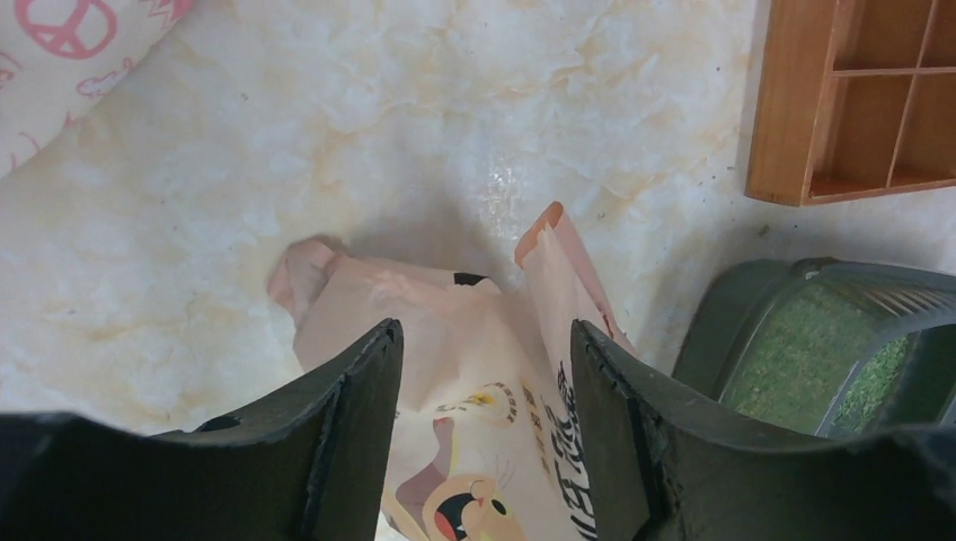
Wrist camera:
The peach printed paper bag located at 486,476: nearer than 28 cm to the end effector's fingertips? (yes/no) Yes
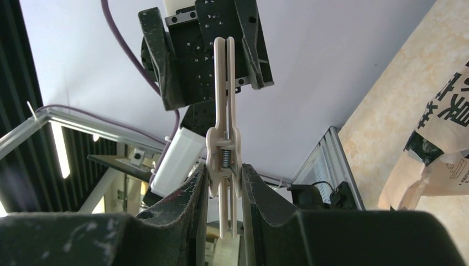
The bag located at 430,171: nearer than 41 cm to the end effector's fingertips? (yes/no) Yes
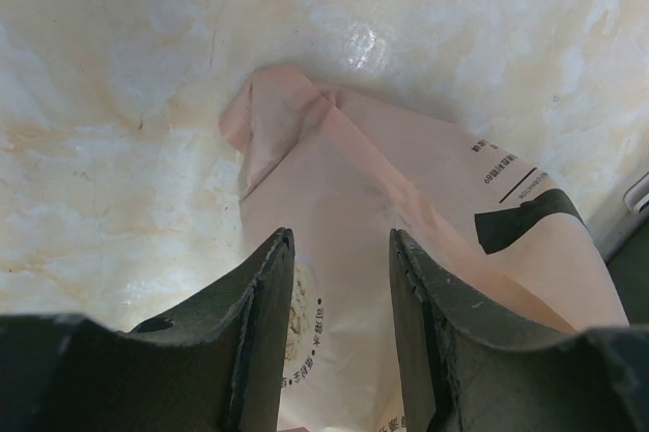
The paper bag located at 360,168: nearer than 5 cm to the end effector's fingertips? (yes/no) Yes
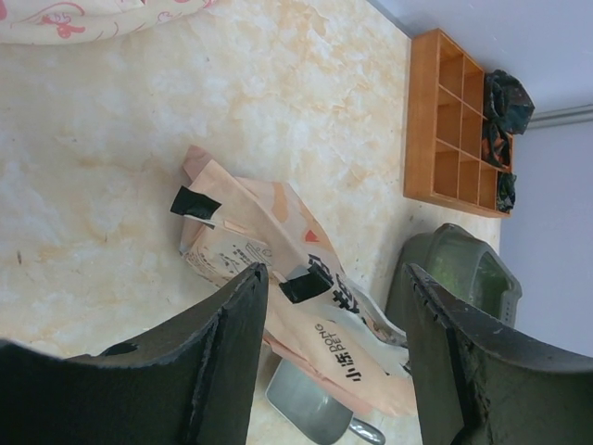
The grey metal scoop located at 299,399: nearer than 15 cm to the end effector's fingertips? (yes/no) No
